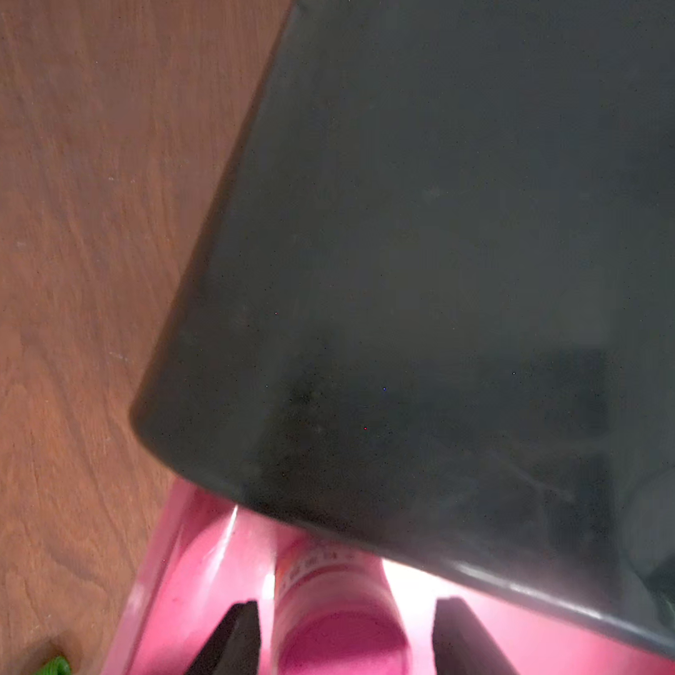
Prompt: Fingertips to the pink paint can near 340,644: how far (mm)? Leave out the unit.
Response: 10

